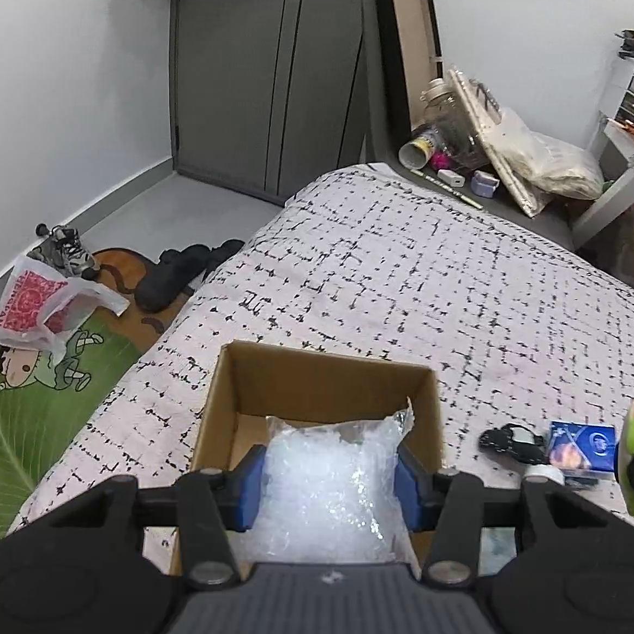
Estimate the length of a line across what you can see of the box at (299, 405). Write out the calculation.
Actual span ≈ 15.5 cm
Opposite edges: (205, 405), (438, 407)
Span in the image = √((438 − 205)² + (407 − 405)²) = 233 px
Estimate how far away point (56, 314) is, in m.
0.836
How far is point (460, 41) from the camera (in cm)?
77.8
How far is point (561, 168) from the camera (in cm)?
68.3
